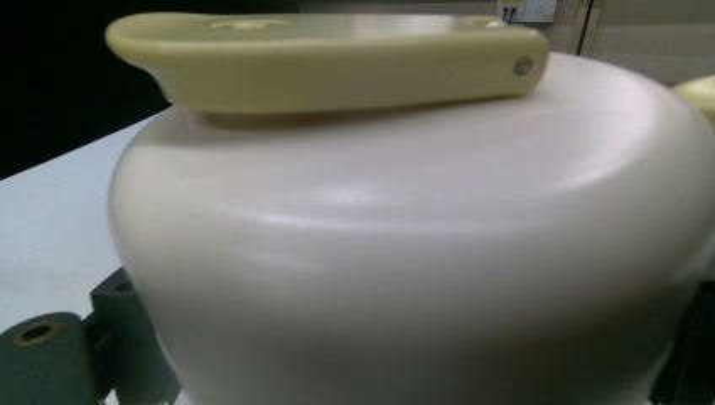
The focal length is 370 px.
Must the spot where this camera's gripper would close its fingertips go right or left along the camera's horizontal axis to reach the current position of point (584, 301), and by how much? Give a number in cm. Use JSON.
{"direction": "right", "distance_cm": 2.2}

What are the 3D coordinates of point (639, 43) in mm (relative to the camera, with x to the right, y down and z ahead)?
(809, -455, 1040)

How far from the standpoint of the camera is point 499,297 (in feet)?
0.155

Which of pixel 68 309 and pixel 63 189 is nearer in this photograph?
pixel 68 309

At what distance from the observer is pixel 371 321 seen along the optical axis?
4.8 centimetres

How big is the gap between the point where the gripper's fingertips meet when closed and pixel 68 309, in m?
0.208

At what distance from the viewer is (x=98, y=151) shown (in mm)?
400

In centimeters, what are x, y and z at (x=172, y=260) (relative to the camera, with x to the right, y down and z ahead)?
(-2.8, 0.9, 5.5)

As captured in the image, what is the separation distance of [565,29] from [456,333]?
52.95 inches

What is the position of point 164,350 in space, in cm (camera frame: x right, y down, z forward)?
(-3.5, 2.7, 6.6)

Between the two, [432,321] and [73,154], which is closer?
[432,321]

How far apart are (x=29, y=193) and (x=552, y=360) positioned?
0.427 meters

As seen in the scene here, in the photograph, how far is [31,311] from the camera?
0.693 ft

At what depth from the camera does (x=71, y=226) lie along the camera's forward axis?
28.0 centimetres

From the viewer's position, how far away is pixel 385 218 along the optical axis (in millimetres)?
51

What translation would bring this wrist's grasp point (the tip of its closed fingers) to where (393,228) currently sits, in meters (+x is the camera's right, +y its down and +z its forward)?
(-0.004, -0.003, -0.063)

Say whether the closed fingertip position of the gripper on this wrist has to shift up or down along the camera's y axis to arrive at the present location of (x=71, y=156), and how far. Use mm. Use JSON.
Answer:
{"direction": "up", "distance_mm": 56}

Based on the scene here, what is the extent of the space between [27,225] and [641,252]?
379mm

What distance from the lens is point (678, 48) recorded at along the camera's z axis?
1.004 metres

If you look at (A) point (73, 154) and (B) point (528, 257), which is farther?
(A) point (73, 154)

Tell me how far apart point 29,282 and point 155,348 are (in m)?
0.239

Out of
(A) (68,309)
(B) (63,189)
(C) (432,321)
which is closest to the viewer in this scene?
(C) (432,321)

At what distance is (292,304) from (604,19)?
1.351m

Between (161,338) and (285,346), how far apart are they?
28 mm

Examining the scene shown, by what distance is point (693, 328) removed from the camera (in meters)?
0.061

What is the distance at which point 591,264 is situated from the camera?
0.161 feet

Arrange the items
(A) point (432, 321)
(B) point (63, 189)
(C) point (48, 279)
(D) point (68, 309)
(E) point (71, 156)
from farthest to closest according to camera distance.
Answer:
1. (E) point (71, 156)
2. (B) point (63, 189)
3. (C) point (48, 279)
4. (D) point (68, 309)
5. (A) point (432, 321)
